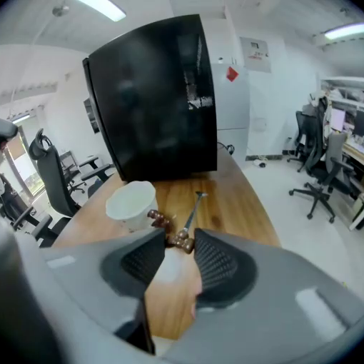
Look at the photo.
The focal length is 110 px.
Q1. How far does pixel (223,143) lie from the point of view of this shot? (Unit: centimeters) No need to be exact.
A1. around 144 centimeters

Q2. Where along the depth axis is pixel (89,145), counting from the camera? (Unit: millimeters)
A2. around 2159 millimeters

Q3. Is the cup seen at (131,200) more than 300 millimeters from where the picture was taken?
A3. no

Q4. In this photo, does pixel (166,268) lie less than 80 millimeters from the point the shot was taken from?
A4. no

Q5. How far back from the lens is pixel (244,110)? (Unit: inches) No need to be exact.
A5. around 45 inches

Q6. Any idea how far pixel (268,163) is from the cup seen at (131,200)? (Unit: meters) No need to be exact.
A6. around 2.24 meters

